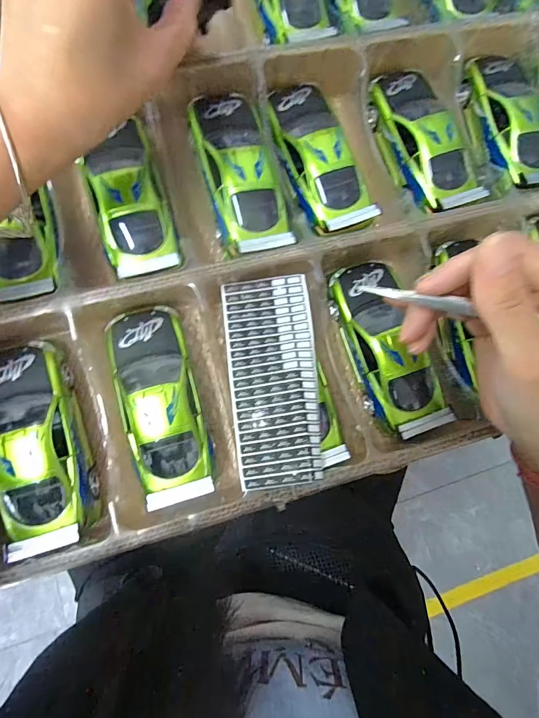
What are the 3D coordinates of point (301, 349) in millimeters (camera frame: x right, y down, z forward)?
(22, -6, 248)

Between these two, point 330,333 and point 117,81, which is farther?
point 330,333

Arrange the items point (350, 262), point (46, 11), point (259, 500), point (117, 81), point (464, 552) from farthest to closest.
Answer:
point (464, 552) → point (350, 262) → point (259, 500) → point (117, 81) → point (46, 11)

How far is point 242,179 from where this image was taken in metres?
0.252

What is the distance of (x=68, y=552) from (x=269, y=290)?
0.205 metres

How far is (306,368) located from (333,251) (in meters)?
0.084

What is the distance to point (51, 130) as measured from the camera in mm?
176

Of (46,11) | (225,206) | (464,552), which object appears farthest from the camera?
(464,552)

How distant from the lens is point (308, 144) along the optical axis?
26.6cm

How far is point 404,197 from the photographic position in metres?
0.309

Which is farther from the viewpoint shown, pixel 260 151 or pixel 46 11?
pixel 260 151

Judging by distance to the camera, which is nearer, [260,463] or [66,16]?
[66,16]

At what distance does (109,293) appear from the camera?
0.235 meters

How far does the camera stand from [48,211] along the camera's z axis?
254 millimetres

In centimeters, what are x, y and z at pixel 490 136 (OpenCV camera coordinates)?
(18.1, -18.3, 30.5)

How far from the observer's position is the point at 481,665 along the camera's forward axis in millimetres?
928

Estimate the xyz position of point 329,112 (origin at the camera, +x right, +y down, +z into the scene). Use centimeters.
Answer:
(4.5, -18.8, 28.3)

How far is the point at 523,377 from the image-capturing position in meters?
0.167

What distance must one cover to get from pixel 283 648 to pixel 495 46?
0.514m

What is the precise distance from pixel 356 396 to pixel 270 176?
17.2cm

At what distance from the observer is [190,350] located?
0.915 feet

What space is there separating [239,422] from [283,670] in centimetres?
16.3

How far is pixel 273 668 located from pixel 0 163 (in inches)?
12.81
